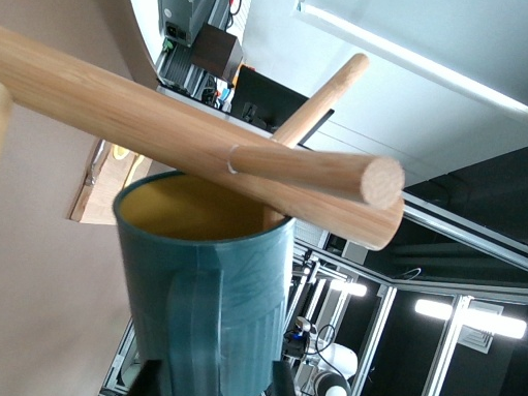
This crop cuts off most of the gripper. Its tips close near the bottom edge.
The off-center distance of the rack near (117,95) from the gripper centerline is 3.3 centimetres to the left.
